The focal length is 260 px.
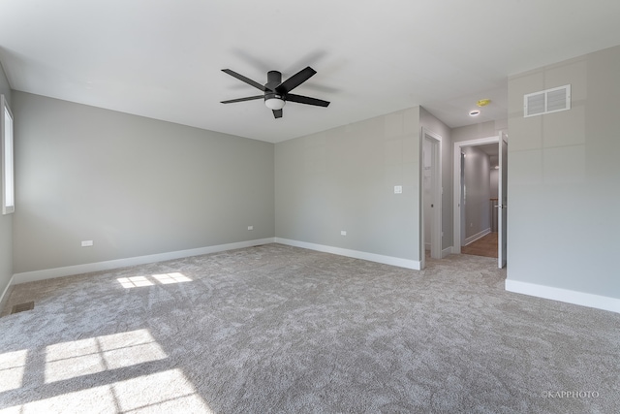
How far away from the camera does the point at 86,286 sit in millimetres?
3258

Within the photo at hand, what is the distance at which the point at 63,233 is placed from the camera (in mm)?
3723

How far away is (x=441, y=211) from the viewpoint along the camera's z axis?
15.8ft

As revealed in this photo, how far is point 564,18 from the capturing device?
2.09m

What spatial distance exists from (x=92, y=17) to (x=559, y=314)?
4824mm

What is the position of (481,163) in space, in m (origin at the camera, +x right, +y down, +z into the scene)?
(4.81, -1.22, 7.22)

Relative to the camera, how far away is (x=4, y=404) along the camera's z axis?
4.45ft

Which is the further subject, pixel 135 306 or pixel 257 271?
pixel 257 271

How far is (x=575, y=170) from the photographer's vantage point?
2676mm

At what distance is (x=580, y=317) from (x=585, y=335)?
423 mm

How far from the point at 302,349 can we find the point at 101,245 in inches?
152

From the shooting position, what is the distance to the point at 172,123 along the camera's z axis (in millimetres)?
4746

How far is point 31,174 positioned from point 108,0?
9.83 ft

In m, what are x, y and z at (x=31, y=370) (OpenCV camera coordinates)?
(-1.77, 1.04, 1.64)

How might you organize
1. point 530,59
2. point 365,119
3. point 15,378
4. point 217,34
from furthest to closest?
point 365,119
point 530,59
point 217,34
point 15,378

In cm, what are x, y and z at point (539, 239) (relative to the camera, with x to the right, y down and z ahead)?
(256, 37, 289)

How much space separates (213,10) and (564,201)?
3.81m

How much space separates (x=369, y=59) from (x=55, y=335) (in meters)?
3.75

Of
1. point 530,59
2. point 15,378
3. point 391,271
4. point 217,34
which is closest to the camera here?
point 15,378

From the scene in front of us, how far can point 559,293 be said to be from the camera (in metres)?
2.75

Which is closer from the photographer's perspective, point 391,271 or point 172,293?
point 172,293

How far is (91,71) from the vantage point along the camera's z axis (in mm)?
2895

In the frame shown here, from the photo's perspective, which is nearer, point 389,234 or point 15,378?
point 15,378
